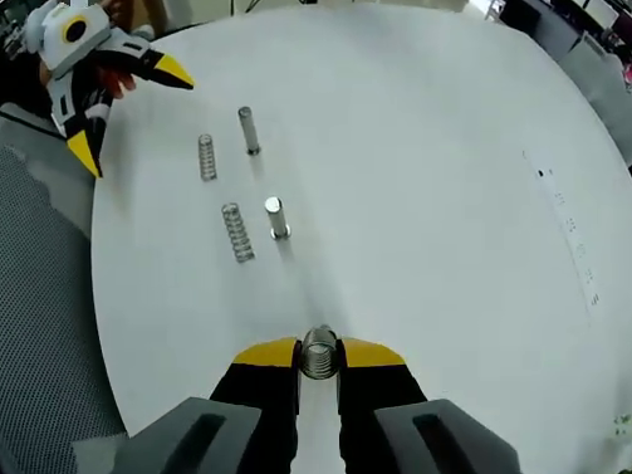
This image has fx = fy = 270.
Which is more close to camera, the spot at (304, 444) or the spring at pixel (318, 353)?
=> The spring at pixel (318, 353).
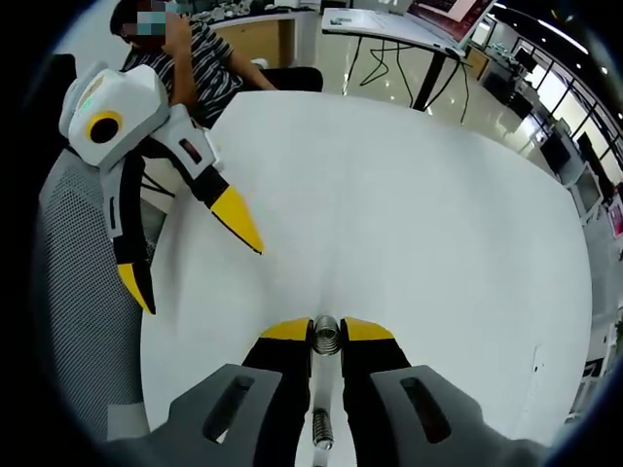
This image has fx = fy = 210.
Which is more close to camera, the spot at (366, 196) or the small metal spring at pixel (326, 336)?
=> The small metal spring at pixel (326, 336).
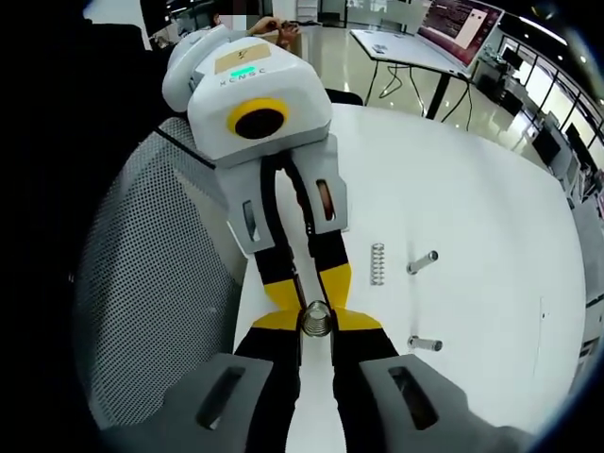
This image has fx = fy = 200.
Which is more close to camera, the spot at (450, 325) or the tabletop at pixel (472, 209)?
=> The spot at (450, 325).
